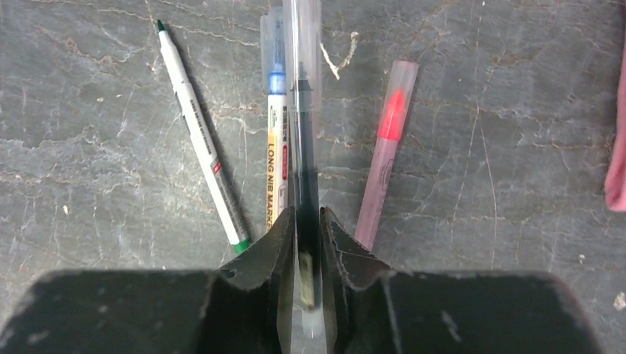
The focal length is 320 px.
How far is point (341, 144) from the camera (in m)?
0.17
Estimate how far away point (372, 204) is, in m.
0.17
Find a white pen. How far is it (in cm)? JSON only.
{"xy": [203, 144], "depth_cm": 17.4}
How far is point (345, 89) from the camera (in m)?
0.17
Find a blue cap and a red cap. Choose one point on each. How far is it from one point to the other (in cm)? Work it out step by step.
Blue cap: at (272, 31), depth ≈ 16.2 cm
Red cap: at (394, 114), depth ≈ 16.0 cm
Difference across the image ≈ 7.5 cm
Depth difference = 16.2 - 16.0 = 0.2 cm
Total distance = sqrt(difference across the image^2 + depth difference^2) = sqrt(7.5^2 + 0.2^2) = 7.5 cm
